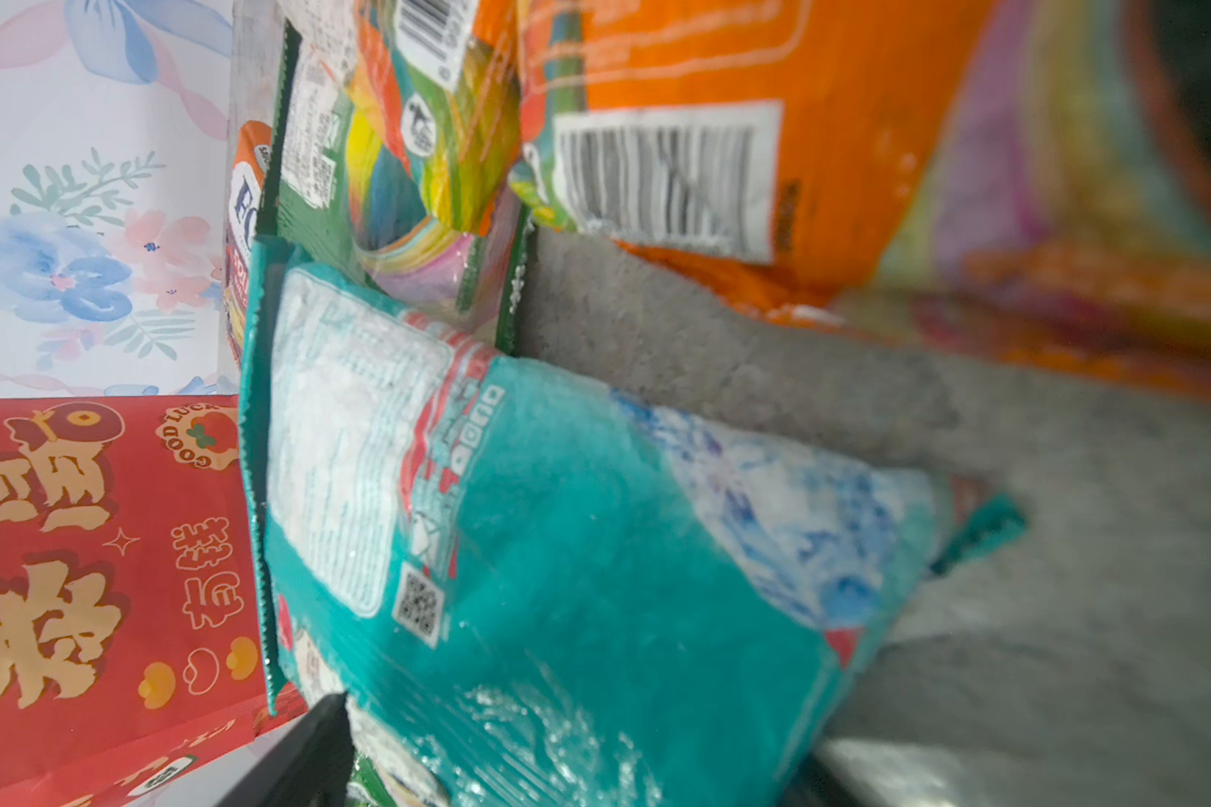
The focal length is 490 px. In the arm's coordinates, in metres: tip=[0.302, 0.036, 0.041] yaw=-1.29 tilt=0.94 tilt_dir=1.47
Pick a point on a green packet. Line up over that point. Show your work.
Green packet: at (344, 194)
Spot straight below the gripper: (533, 724)
Gap right in the image ≈ -0.081 m
Gap up in the image ≈ 0.107 m
Image right, in the arm's axes = (cos(yaw), sin(yaw)) = (cos(-1.29), sin(-1.29)) = (0.277, -0.961)
Image up, in the arm's axes = (-sin(yaw), cos(yaw)) = (0.961, 0.277)
Move = gap right × image right + gap up × image up = -0.081 × (0.277, -0.961) + 0.107 × (0.961, 0.277) = (0.080, 0.107) m
New position = tip + move = (0.302, 0.036) + (0.080, 0.107) = (0.382, 0.143) m
Length of the move = √(0.080² + 0.107²) = 0.134 m
Lined up before the move (within 0.02 m)? 0.134 ≥ 0.02, so no
